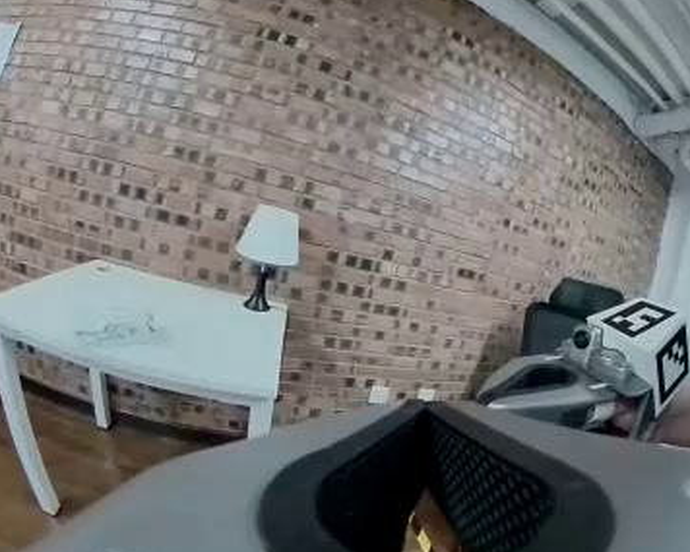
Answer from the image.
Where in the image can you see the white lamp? [268, 245]
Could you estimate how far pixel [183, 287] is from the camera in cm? ~106 cm
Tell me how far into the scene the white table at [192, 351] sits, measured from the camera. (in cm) ~68 cm
